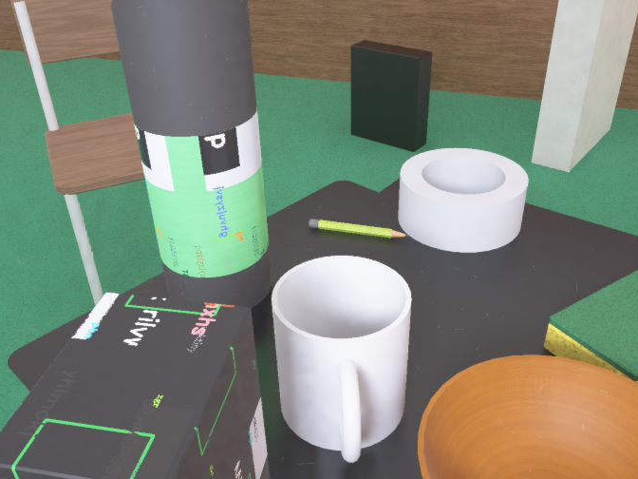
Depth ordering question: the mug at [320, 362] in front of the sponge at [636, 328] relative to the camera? Yes
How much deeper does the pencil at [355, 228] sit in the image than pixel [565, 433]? Roughly 21.4 cm
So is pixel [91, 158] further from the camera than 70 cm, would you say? Yes
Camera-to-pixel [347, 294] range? Roughly 42.4 cm
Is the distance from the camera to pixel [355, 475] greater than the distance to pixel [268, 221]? No
